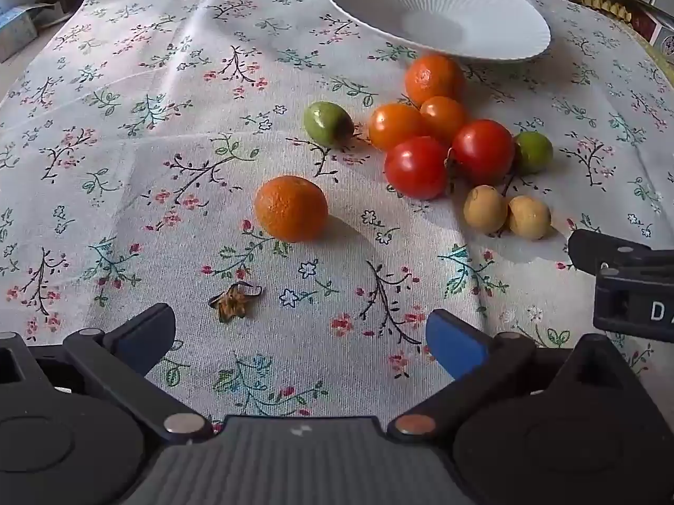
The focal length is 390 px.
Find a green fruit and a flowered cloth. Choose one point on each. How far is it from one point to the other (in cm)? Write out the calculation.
Green fruit: pixel (328, 124), depth ~ 22.6 cm
Flowered cloth: pixel (103, 195), depth ~ 22.9 cm
Difference in the image plane ~ 14.8 cm
Depth difference = 22.9 - 22.6 = 0.3 cm
Total distance = sqrt(difference in the image plane**2 + depth difference**2) = sqrt(14.8**2 + 0.3**2) = 14.8 cm
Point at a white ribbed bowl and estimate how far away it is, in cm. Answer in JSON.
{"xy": [421, 3], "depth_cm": 33.9}
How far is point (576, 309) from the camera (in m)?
0.171
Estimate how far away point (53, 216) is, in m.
0.222
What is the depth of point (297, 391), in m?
0.163
